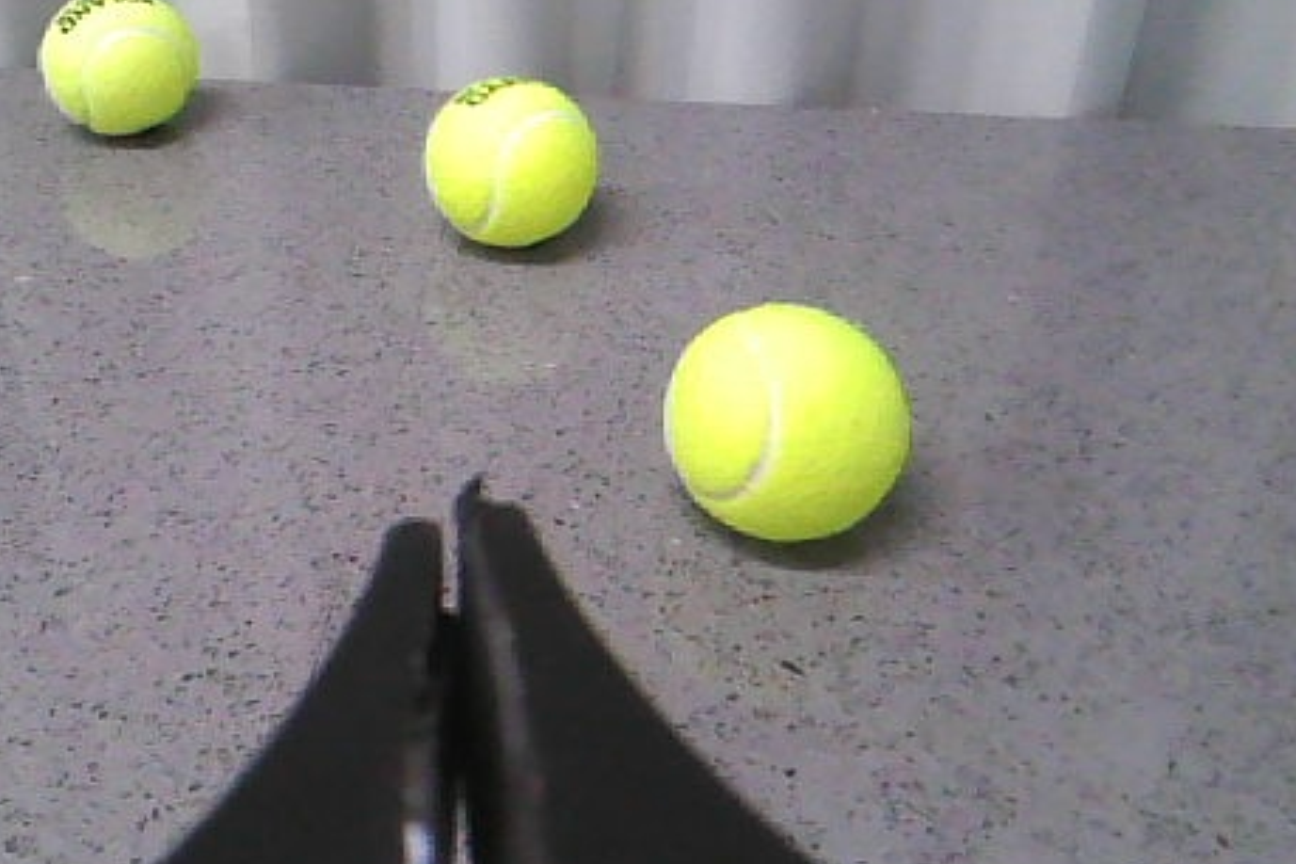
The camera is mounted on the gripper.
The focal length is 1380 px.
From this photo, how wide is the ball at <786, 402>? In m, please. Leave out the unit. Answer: 0.066
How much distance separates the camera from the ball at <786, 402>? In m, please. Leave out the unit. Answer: 0.366
